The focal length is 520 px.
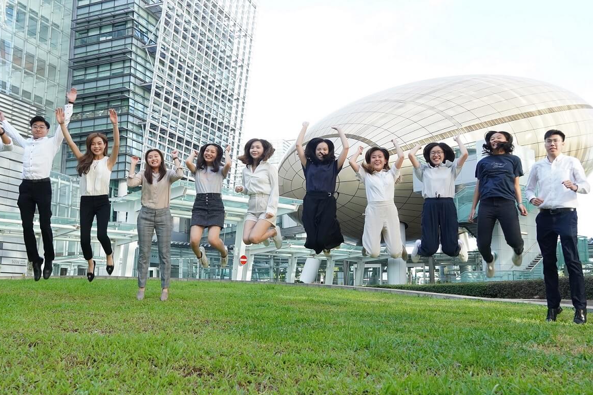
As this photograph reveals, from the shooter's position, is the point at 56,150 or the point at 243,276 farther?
the point at 243,276

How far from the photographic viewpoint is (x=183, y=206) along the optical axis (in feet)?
89.5

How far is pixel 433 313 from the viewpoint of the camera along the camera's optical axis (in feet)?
26.6

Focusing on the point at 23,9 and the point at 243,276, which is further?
the point at 23,9

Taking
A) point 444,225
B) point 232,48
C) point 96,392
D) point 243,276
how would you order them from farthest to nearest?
point 232,48 → point 243,276 → point 444,225 → point 96,392

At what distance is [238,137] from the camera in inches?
2842

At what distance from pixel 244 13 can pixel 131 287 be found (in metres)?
67.1

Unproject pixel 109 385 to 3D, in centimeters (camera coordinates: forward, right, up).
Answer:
(342, -123, -124)

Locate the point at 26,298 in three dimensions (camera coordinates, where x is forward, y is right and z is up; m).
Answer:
(8.53, -4.47, -1.67)

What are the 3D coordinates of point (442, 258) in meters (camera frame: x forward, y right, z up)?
(44.04, 12.20, -5.11)

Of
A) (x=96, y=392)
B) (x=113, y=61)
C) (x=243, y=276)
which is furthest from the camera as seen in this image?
(x=113, y=61)

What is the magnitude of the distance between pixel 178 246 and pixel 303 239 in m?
22.9

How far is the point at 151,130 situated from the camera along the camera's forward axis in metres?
55.7

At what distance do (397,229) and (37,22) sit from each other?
1865 inches

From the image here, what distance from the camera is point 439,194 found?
966 centimetres

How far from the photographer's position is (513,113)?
112 ft

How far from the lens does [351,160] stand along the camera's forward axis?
927 centimetres

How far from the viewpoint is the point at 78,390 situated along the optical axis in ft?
10.8

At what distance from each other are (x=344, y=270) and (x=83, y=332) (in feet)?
166

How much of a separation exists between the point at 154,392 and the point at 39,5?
5269cm

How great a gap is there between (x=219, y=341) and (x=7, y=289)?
8130mm

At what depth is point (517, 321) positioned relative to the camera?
7583mm
